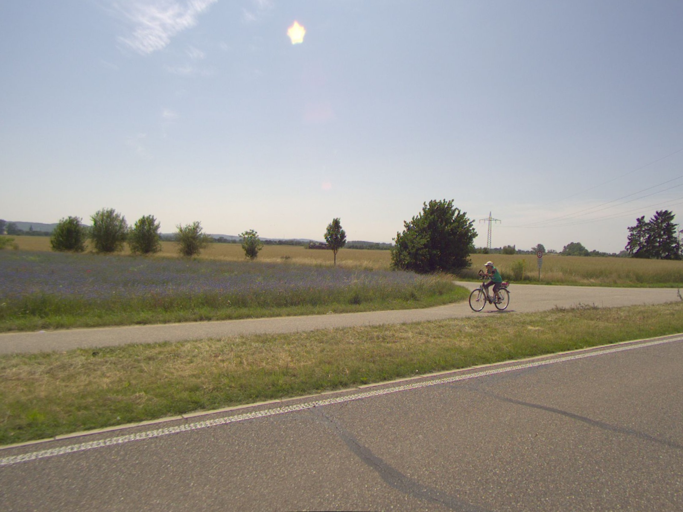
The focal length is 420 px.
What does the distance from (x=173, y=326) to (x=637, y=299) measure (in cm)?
1817

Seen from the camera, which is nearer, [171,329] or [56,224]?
[171,329]

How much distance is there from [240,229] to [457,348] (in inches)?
1666

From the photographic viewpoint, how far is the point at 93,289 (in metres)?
10.9

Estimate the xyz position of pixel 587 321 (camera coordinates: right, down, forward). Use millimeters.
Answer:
(5860, 1496, 10113)

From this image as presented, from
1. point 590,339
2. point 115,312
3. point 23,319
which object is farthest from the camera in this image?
point 115,312

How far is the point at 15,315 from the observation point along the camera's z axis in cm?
904

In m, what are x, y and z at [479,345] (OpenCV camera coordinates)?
(2.29, 1.44, 7.01)

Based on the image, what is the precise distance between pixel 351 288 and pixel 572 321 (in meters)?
6.62

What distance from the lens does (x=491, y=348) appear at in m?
6.74

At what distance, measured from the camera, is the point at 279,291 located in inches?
515

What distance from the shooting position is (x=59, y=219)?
183ft

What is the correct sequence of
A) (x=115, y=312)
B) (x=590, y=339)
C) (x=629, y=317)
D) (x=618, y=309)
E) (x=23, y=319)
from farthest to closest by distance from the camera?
1. (x=618, y=309)
2. (x=629, y=317)
3. (x=115, y=312)
4. (x=23, y=319)
5. (x=590, y=339)

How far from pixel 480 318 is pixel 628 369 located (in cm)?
451

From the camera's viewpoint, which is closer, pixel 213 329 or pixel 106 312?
pixel 213 329

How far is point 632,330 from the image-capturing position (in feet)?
29.6

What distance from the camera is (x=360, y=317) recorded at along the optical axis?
422 inches

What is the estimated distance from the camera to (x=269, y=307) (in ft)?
38.5

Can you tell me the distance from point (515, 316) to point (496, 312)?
0.66 meters

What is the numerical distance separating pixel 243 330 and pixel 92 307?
4.81 m

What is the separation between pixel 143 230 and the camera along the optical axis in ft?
168

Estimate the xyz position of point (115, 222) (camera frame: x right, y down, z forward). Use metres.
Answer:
(-29.22, -4.09, 53.76)

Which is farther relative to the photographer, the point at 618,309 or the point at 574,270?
the point at 574,270
